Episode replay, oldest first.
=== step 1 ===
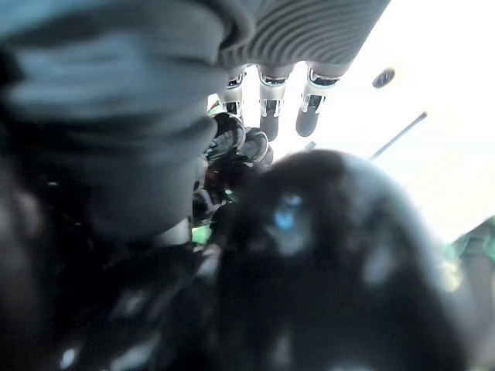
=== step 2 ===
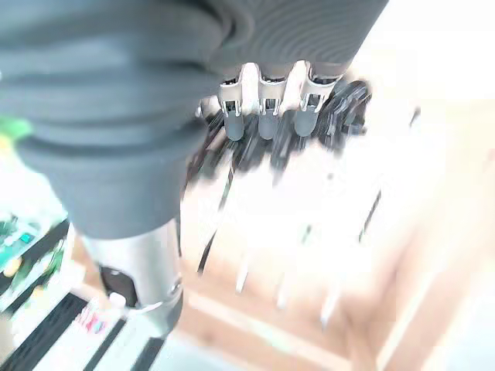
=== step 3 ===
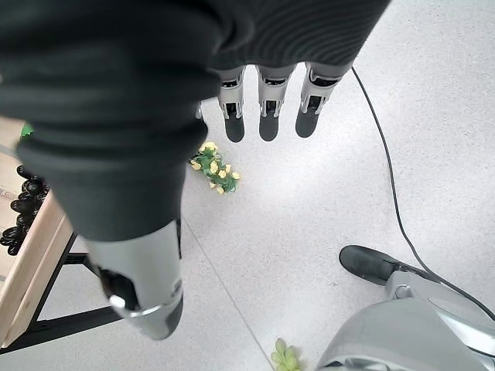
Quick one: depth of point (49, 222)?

36.2 centimeters

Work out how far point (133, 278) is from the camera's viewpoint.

6.8 centimeters

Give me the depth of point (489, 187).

53.2 centimeters

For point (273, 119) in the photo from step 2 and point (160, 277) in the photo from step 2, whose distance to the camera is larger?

point (273, 119) in the photo from step 2

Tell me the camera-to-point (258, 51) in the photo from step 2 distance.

7.3 centimeters

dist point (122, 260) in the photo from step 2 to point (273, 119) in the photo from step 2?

14.4 centimeters

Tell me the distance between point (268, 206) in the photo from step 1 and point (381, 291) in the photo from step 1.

4.6 centimeters

